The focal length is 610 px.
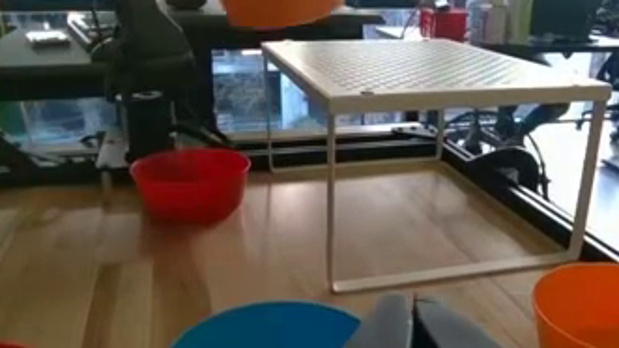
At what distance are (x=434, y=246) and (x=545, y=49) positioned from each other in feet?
6.918

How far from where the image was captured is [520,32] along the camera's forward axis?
8.114 ft

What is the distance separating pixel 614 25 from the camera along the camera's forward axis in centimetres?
276.9

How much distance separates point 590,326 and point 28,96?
3.290ft

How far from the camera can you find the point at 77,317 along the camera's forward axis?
45.5 cm

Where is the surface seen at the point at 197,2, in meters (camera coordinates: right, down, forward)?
(-0.232, -0.357, 1.357)

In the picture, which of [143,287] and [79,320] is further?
[143,287]

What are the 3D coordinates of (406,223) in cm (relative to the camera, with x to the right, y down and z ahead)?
(9.7, 4.9, 60.7)

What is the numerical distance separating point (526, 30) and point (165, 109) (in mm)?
2079

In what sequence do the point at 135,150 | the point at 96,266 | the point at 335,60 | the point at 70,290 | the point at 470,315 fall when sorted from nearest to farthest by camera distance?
the point at 470,315 → the point at 70,290 → the point at 96,266 → the point at 335,60 → the point at 135,150

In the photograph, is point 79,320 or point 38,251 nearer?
point 79,320

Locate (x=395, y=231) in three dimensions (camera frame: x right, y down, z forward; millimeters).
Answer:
(83, 55, 587)

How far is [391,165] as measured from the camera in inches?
30.66

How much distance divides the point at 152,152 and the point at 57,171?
0.106 meters

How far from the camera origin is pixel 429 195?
2.213 feet

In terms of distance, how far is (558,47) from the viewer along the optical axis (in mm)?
2417

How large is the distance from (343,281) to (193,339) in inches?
6.93

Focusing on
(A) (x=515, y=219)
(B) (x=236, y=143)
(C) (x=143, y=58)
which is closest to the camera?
(A) (x=515, y=219)

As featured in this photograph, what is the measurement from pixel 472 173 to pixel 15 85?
0.802 m

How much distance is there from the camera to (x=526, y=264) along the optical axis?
1.676 feet

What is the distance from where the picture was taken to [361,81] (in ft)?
1.569

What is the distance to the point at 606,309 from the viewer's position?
402mm

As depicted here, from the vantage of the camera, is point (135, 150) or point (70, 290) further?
point (135, 150)
